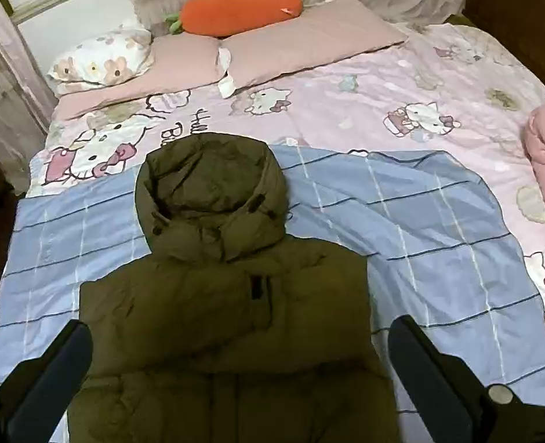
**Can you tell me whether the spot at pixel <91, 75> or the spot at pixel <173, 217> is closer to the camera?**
spot at pixel <173, 217>

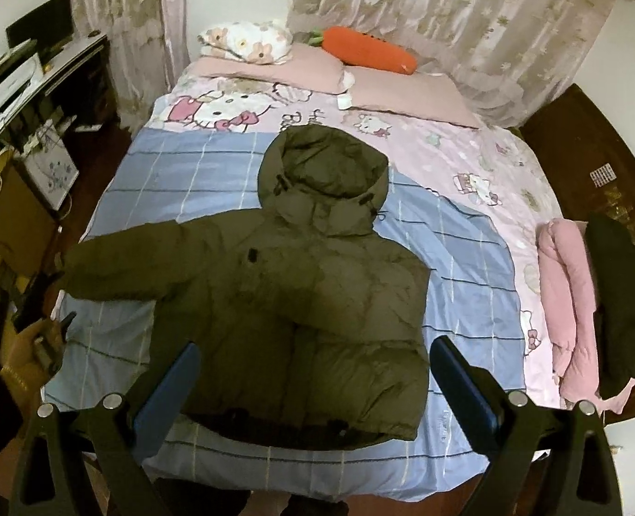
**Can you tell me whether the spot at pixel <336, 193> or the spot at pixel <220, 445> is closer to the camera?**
spot at pixel <220, 445>

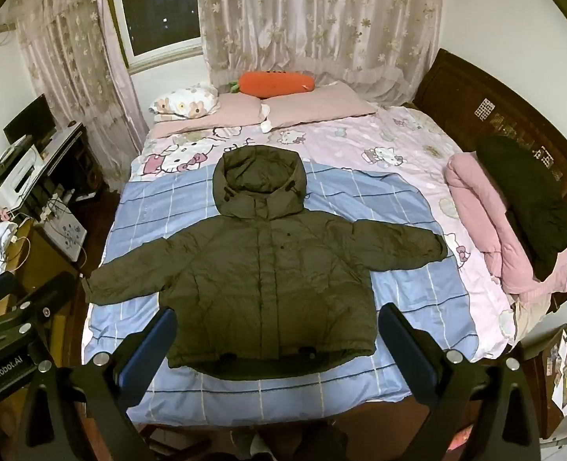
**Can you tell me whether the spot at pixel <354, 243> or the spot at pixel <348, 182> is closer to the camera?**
spot at pixel <354, 243>

